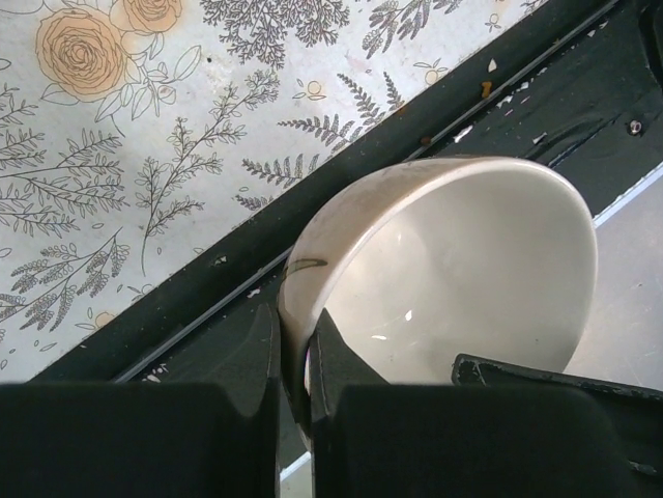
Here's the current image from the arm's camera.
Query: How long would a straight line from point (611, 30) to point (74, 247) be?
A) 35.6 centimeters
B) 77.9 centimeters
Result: A
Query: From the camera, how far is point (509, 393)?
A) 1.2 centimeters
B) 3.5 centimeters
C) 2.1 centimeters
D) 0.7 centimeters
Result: B
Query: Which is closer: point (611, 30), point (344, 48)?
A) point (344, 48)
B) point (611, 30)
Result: A
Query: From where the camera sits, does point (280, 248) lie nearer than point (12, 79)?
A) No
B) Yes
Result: A
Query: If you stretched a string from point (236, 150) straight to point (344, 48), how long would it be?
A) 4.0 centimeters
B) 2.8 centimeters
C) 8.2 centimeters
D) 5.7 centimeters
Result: C
